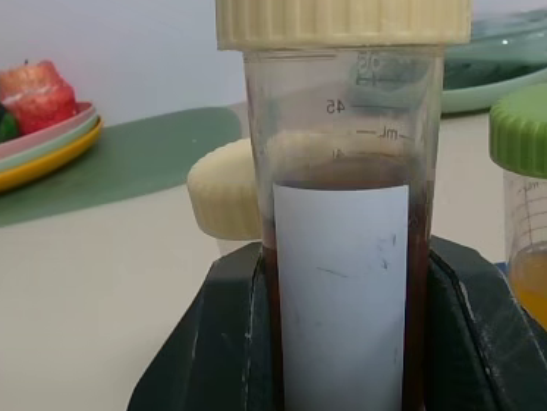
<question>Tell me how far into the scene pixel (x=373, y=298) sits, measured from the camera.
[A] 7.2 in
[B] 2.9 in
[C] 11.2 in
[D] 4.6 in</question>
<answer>[B] 2.9 in</answer>
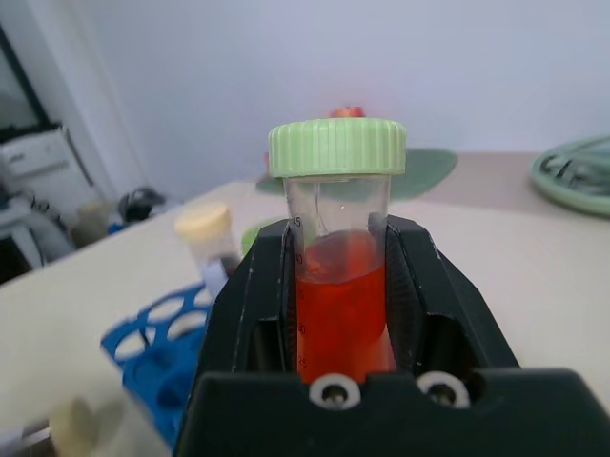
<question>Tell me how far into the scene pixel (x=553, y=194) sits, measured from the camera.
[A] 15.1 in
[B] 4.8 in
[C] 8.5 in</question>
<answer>[A] 15.1 in</answer>
